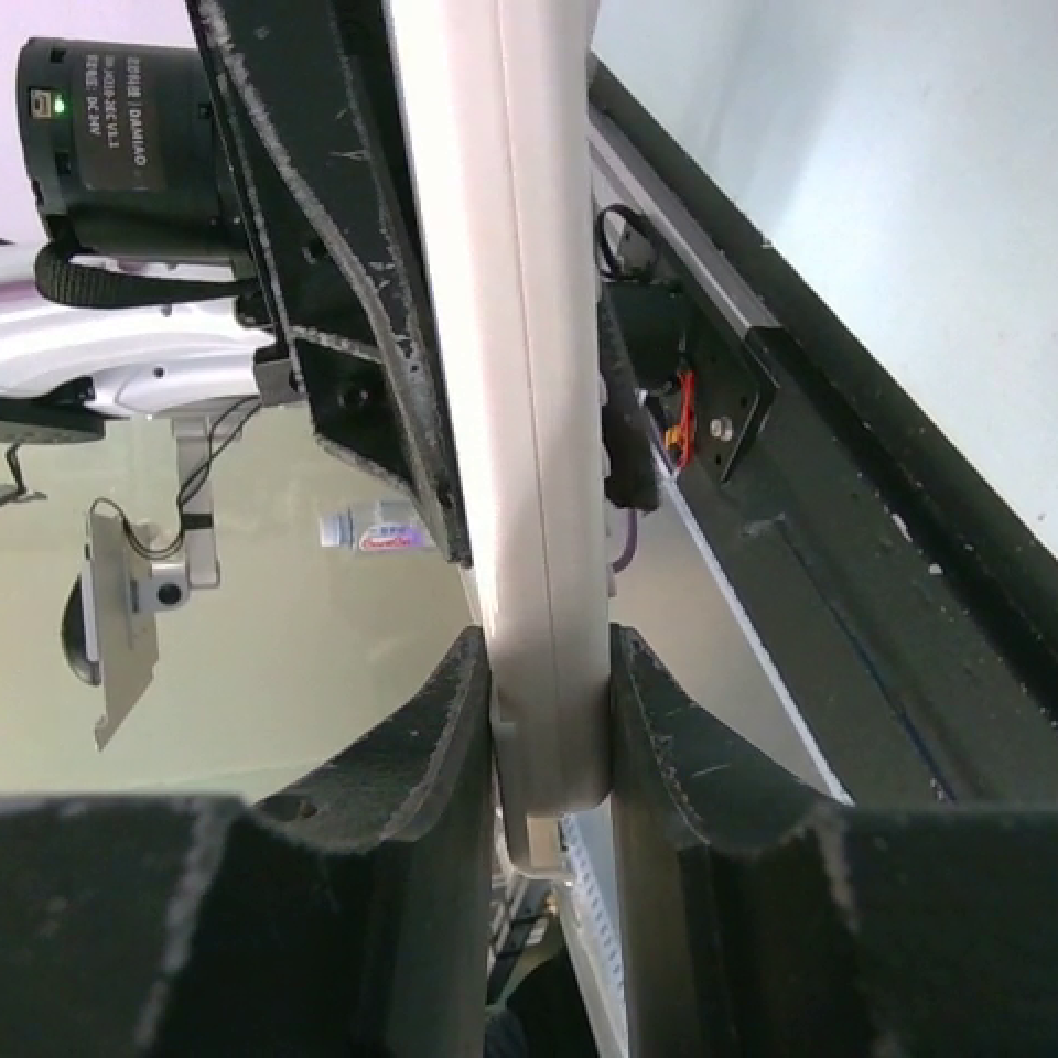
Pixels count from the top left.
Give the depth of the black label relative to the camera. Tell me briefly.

Maybe 21.9 centimetres.

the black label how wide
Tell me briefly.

Just about 2.0 centimetres.

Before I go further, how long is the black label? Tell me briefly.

3.4 centimetres end to end.

